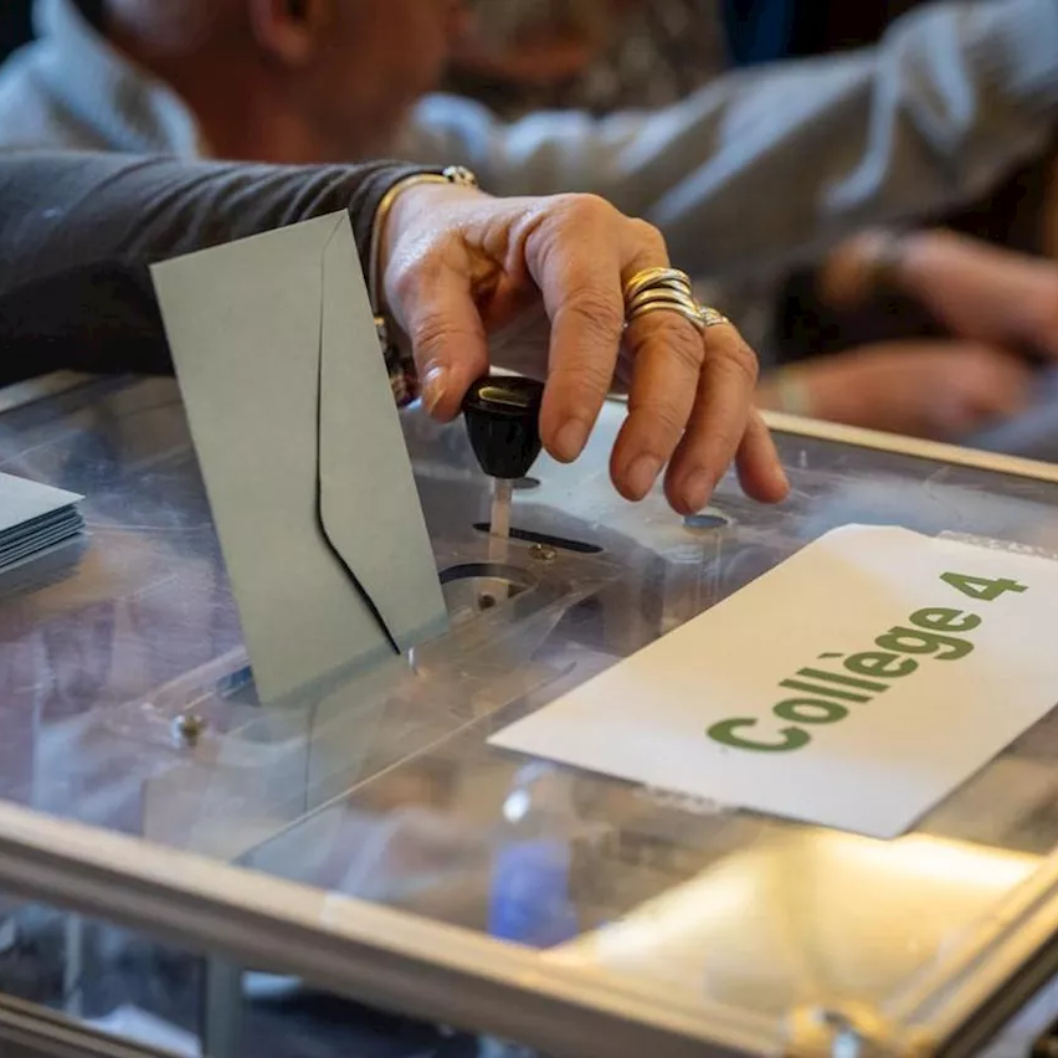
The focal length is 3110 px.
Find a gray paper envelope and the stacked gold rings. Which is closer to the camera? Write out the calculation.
Gray paper envelope: pixel (301, 451), depth: about 82.5 cm
Stacked gold rings: pixel (667, 297), depth: about 95.1 cm
Comparison: 82.5 < 95.1
Closer to the camera: gray paper envelope
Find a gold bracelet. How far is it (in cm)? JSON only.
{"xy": [384, 221], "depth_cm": 103.0}
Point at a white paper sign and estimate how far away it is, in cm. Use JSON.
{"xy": [852, 678], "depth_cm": 83.0}
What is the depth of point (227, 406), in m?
0.802
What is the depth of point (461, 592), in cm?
88.4
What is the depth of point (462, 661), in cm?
83.9
